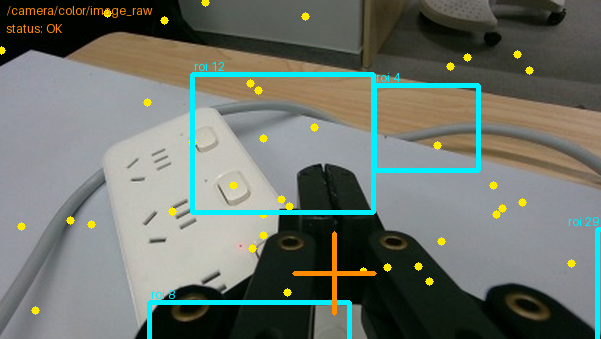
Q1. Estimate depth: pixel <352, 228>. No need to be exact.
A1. Maybe 72 mm.

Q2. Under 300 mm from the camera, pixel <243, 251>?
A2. yes

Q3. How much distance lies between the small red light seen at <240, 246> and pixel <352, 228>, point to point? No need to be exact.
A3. 69 mm or so.

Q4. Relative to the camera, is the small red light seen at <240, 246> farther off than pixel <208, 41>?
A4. no

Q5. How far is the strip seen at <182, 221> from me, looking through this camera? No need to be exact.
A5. Looks like 139 mm.

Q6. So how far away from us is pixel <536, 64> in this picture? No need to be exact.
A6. About 1259 mm.

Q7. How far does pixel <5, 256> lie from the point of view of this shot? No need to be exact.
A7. 172 mm, roughly.

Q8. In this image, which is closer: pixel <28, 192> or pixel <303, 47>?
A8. Pixel <28, 192> is in front.

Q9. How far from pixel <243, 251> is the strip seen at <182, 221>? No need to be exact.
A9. My estimate is 34 mm.

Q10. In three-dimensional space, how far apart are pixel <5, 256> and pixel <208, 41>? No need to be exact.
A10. 1527 mm or so.

